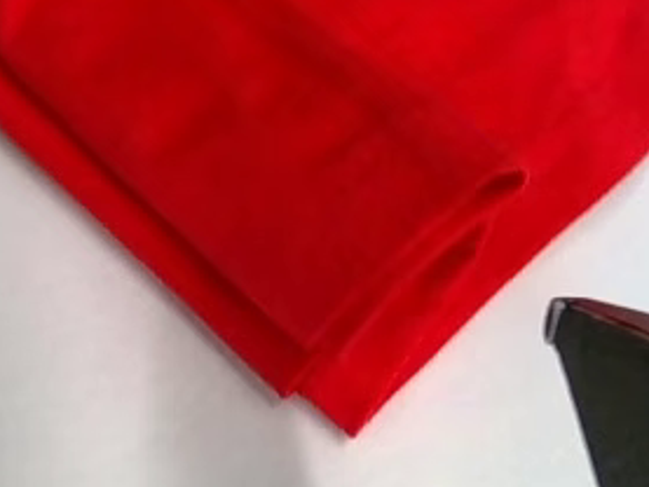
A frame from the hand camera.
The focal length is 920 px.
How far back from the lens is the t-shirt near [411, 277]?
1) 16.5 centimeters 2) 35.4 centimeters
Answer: 1)
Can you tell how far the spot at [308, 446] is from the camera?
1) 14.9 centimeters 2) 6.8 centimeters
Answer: 1)
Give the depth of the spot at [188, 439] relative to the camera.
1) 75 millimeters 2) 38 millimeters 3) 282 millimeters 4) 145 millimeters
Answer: 4)
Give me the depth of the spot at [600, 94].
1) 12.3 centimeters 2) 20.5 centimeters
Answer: 2)
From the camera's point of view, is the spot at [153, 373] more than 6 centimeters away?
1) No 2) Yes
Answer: 2)
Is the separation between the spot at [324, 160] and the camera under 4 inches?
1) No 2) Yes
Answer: 1)
